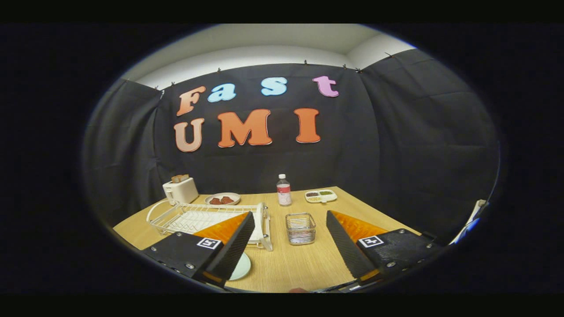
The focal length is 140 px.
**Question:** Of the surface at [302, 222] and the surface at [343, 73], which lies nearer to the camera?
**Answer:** The surface at [302, 222].

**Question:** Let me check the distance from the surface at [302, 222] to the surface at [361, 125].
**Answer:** 851 mm.

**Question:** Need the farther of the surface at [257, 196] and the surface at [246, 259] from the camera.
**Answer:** The surface at [257, 196].

